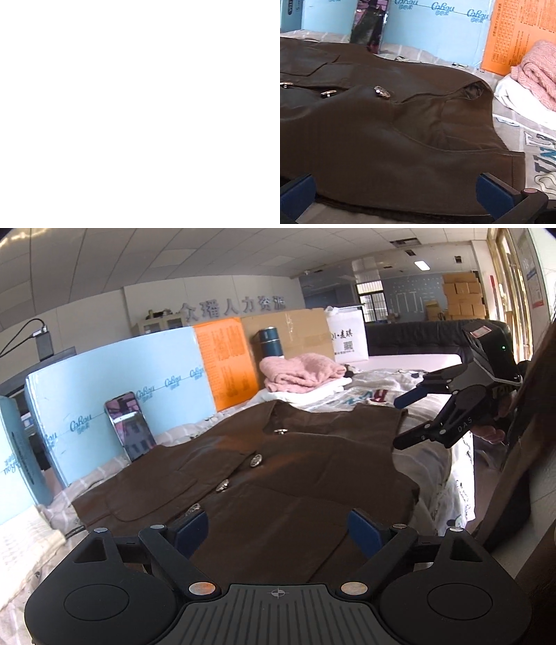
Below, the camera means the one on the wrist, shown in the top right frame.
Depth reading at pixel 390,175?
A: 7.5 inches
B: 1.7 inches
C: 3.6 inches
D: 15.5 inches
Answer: A
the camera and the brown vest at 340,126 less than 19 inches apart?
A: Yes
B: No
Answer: A
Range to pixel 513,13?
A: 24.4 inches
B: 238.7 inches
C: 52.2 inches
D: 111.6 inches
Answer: A
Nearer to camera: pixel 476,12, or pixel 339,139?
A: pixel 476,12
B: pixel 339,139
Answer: B
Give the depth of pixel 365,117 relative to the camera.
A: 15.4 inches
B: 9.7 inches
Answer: B
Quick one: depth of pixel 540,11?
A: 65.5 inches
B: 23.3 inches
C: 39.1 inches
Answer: B
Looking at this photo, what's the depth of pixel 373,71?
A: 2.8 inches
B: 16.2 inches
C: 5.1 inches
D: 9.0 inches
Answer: B
